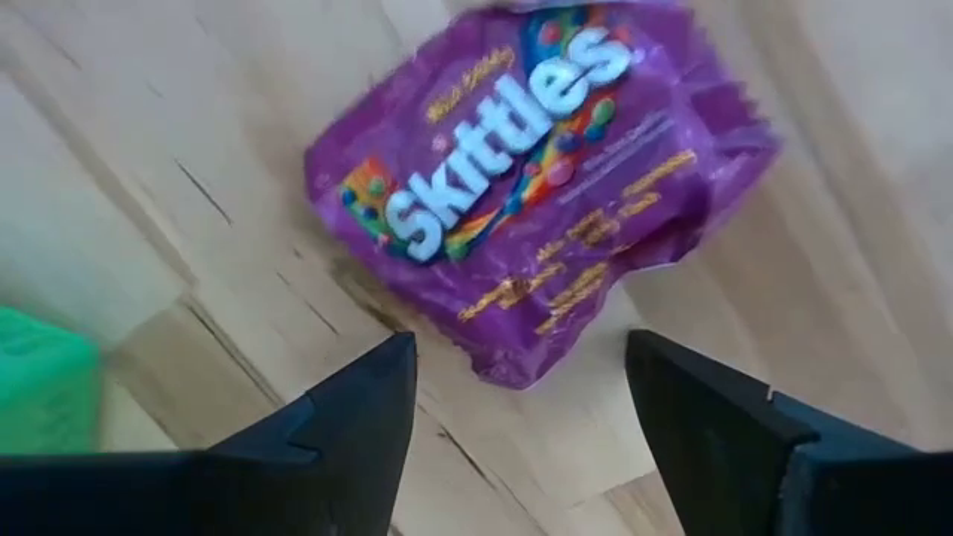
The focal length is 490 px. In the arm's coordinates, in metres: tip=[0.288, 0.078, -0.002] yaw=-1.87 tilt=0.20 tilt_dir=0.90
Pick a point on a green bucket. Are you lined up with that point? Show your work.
Green bucket: at (51, 371)
Spot straight below the gripper: (533, 352)
Error right in the picture ~ -0.113 m
Error up in the picture ~ -0.008 m
Picture right, in the arm's axes = (cos(yaw), sin(yaw)) = (cos(-1.87), sin(-1.87)) = (-0.295, -0.956)
Picture up, in the arm's axes = (-sin(yaw), cos(yaw)) = (0.956, -0.295)
Move = error right * picture right + error up * picture up = -0.113 * (-0.295, -0.956) + (-0.008) * (0.956, -0.295) = (0.026, 0.110) m
New position = tip + move = (0.288, 0.078) + (0.026, 0.110) = (0.314, 0.188) m
Distance to move = sqrt(0.026**2 + 0.110**2) = 0.113 m
Lined up (within 0.02 m)? 0.113 >= 0.02, so no
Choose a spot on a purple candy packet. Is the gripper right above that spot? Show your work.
Purple candy packet: at (560, 143)
Spot straight below the gripper: (533, 352)
Error right in the picture ~ 0.004 m
Error up in the picture ~ 0.045 m
Picture right, in the arm's axes = (cos(yaw), sin(yaw)) = (cos(-1.87), sin(-1.87)) = (-0.295, -0.956)
Picture up, in the arm's axes = (-sin(yaw), cos(yaw)) = (0.956, -0.295)
Move = error right * picture right + error up * picture up = 0.004 * (-0.295, -0.956) + 0.045 * (0.956, -0.295) = (0.042, -0.017) m
New position = tip + move = (0.288, 0.078) + (0.042, -0.017) = (0.330, 0.061) m
Distance to move = sqrt(0.042**2 + (-0.017)**2) = 0.045 m
Lined up (within 0.02 m)? 0.045 >= 0.02, so no
